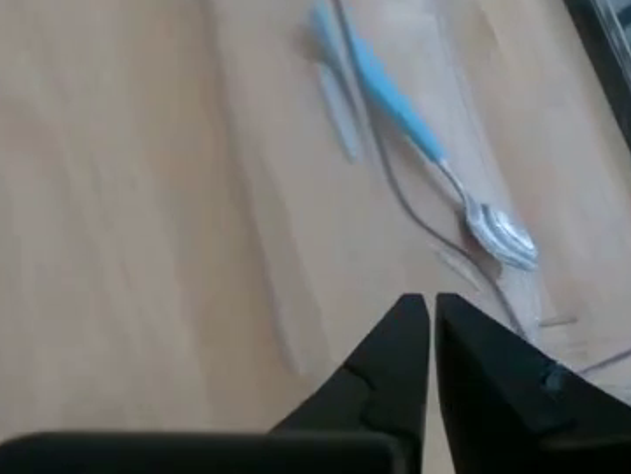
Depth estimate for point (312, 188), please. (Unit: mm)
Somewhere near 230 mm.
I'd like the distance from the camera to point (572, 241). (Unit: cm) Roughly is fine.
It's about 32 cm away.
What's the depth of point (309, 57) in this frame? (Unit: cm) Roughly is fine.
Approximately 25 cm.
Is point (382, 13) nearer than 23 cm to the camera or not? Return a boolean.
false
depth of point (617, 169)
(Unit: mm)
It's 372 mm away.
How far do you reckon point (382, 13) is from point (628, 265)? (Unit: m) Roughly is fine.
roughly 0.22 m
